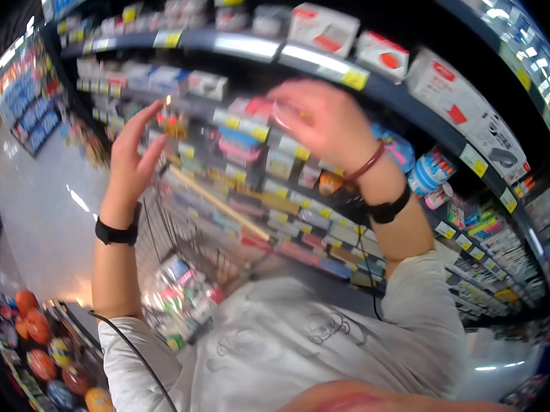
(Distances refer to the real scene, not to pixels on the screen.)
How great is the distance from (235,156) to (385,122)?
1.607 ft

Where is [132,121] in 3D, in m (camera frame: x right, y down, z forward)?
(-0.190, -0.114, 0.220)

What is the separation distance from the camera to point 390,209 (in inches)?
9.69

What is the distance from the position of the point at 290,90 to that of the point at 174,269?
1.041 meters

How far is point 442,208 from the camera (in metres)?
0.499

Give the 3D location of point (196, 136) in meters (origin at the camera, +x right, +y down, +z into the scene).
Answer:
(-0.321, -0.287, 0.797)

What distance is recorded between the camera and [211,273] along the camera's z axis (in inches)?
39.92

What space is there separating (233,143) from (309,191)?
334 millimetres

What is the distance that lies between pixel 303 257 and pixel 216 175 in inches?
29.13

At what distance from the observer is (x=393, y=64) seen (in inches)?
10.91

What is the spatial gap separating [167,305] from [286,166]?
0.860 meters

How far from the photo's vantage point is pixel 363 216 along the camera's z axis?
0.291 metres

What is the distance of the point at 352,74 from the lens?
0.979 feet

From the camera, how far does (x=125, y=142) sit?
211 mm

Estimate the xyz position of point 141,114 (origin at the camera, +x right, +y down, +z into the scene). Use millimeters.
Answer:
(-178, -123, 223)

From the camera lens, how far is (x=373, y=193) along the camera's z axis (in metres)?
0.236

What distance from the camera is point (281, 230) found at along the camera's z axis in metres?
1.160

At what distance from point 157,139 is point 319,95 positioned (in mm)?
202
